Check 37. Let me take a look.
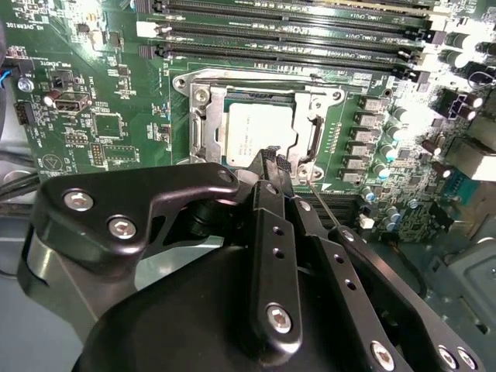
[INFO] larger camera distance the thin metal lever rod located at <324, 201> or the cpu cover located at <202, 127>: The thin metal lever rod.
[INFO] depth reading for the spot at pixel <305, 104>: 18.1 cm.
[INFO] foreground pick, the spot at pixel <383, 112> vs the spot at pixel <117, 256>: The spot at pixel <117, 256>.
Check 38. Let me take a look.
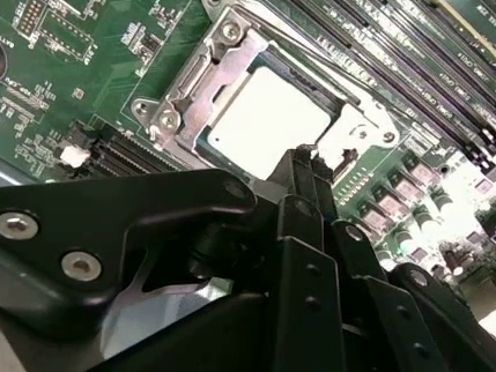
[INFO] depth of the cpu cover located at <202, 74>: 18.9 cm.
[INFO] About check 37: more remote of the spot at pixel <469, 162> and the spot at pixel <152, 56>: The spot at pixel <469, 162>.
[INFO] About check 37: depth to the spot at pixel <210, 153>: 19.6 cm.
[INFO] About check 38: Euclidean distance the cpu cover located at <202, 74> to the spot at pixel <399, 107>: 8.5 cm.
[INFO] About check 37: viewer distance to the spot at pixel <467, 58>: 17.3 cm.
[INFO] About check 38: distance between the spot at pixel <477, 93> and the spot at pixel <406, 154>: 3.9 cm.
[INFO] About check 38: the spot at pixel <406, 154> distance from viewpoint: 20.6 cm.
